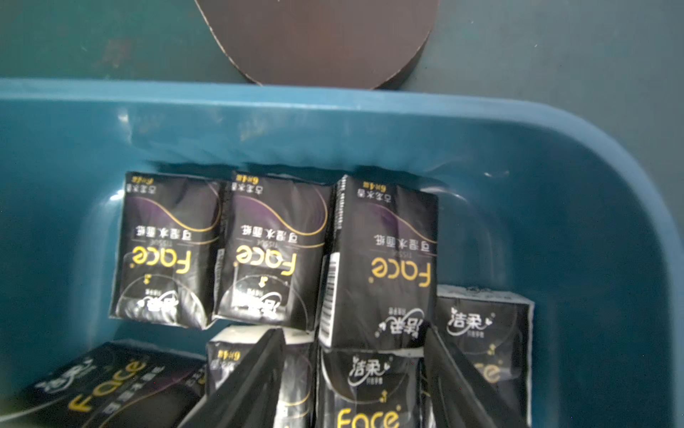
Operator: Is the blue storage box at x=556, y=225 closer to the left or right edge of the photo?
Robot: Right
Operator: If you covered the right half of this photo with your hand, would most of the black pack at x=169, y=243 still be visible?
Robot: Yes
